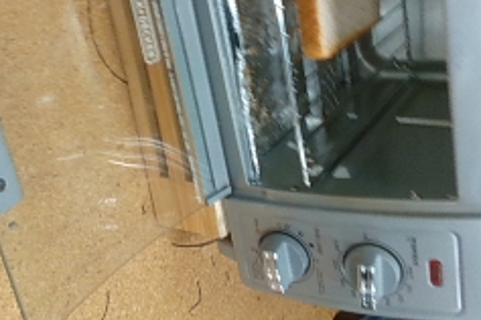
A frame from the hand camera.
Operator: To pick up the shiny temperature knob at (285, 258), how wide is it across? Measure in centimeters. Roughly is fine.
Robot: A gripper closing on the shiny temperature knob at (285, 258) needs an opening of about 4 cm.
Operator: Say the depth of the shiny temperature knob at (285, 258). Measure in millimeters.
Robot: Seen from the camera, the shiny temperature knob at (285, 258) lies at a depth of 422 mm.
